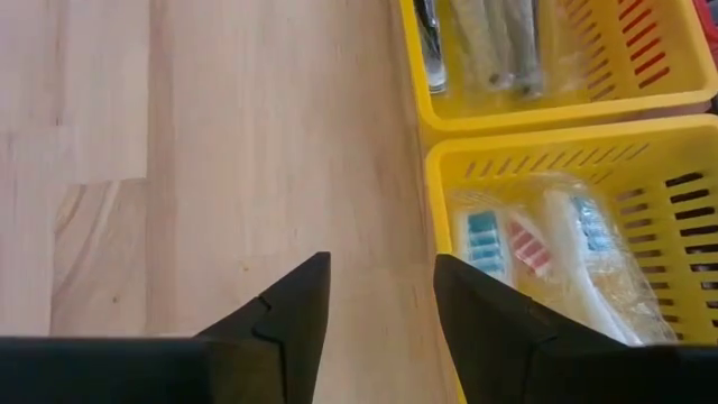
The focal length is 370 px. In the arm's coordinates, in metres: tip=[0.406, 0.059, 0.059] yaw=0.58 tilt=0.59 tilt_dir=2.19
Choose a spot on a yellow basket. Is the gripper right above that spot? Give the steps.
Yellow basket: pixel (640, 45)
Where the gripper would land: (382, 275)
Error right in the image ≈ 0.113 m
Error up in the image ≈ 0.099 m
Image right, in the arm's axes = (cos(yaw), sin(yaw)) = (cos(0.58), sin(0.58)) = (0.836, 0.548)
Image up, in the arm's axes = (-sin(yaw), cos(yaw)) = (-0.548, 0.836)
Move = error right × image right + error up × image up = 0.113 × (0.836, 0.548) + 0.099 × (-0.548, 0.836) = (0.040, 0.145) m
New position = tip + move = (0.406, 0.059) + (0.040, 0.145) = (0.446, 0.204) m
Length of the move = √(0.040² + 0.145²) = 0.150 m
Lined up (within 0.02 m)? 0.150 ≥ 0.02, so no
